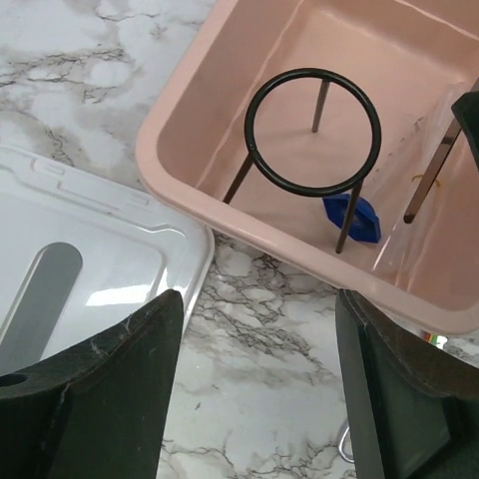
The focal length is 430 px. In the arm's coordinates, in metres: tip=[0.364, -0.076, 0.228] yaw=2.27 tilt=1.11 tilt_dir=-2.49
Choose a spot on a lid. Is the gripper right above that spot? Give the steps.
Lid: pixel (53, 246)
Where the gripper would land: (244, 328)
Offset right in the picture ≈ -0.151 m
Offset up in the picture ≈ 0.061 m
Picture right, in the arm's axes = (cos(yaw), sin(yaw)) = (cos(2.27), sin(2.27)) = (-0.644, 0.765)
Picture up, in the arm's axes = (-sin(yaw), cos(yaw)) = (-0.765, -0.644)
Move = offset right * picture right + offset up * picture up = -0.151 * (-0.644, 0.765) + 0.061 * (-0.765, -0.644) = (0.051, -0.155) m
Goal = tip + move = (0.364, -0.076) + (0.051, -0.155) = (0.415, -0.231) m
Distance to move = sqrt(0.051^2 + (-0.155)^2) = 0.163 m
Lined up (within 0.02 m)? 0.163 >= 0.02, so no
